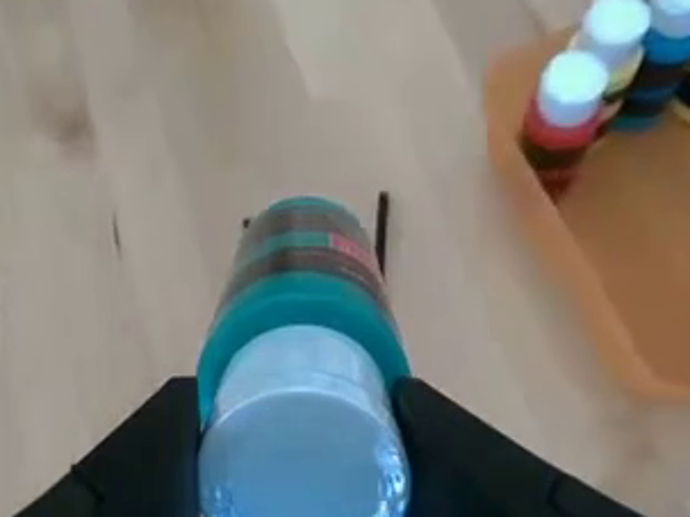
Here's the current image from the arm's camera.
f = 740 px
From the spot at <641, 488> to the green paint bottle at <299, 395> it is thirty-four centimetres.
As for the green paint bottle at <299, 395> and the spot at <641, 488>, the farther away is the spot at <641, 488>.
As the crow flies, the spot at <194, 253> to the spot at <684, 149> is twenty-eight centimetres.
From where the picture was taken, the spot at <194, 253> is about forty-five centimetres away.
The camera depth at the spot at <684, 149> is forty-four centimetres.
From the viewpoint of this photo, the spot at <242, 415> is nine centimetres away.
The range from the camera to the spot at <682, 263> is forty-two centimetres.
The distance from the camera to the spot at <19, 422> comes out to forty-two centimetres.
